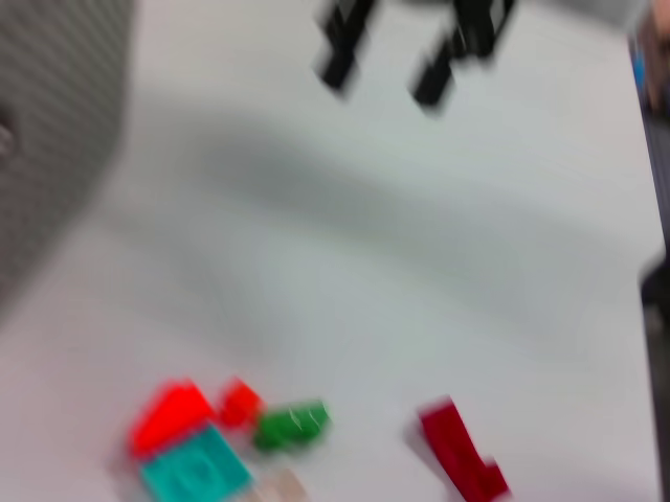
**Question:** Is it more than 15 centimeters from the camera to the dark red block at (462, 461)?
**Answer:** Yes.

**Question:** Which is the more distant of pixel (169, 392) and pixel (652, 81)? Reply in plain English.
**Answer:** Of pixel (169, 392) and pixel (652, 81), the more distant from the viewpoint is pixel (652, 81).

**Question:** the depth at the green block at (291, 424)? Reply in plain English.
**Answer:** From the lens, the green block at (291, 424) is about 26.7 centimeters away.

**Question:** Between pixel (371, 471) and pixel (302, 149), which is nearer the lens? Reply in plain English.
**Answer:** Weighing pixel (302, 149) against pixel (371, 471) for camera distance, the nearer is pixel (371, 471).

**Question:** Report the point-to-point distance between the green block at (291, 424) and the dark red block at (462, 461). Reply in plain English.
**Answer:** The actual distance between the green block at (291, 424) and the dark red block at (462, 461) is close to 7.9 centimeters.

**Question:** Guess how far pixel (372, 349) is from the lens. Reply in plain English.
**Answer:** The camera is separated from pixel (372, 349) by 31.5 centimeters.

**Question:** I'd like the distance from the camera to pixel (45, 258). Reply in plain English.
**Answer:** The estimated depth of pixel (45, 258) from the camera is 30.0 centimeters.

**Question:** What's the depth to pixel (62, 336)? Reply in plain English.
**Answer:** Pixel (62, 336) sits 27.6 centimeters from the camera.

